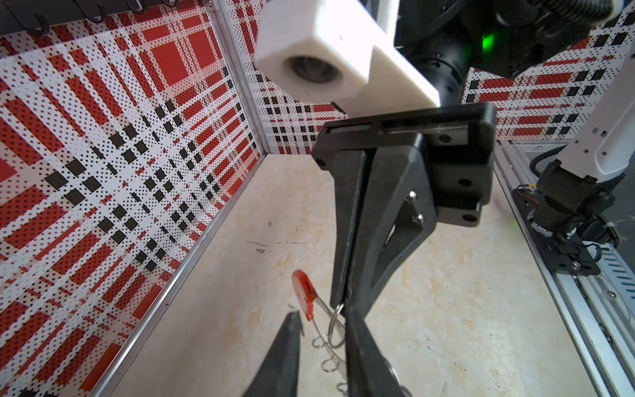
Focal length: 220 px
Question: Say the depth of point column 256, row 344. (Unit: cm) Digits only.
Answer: 39.1

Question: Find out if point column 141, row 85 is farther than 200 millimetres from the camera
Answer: Yes

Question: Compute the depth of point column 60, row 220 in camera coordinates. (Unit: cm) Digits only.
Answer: 35.4

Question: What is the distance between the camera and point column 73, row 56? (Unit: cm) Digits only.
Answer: 34.9

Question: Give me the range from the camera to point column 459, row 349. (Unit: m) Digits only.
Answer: 0.342

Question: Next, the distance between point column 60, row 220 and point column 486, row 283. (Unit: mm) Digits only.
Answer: 721

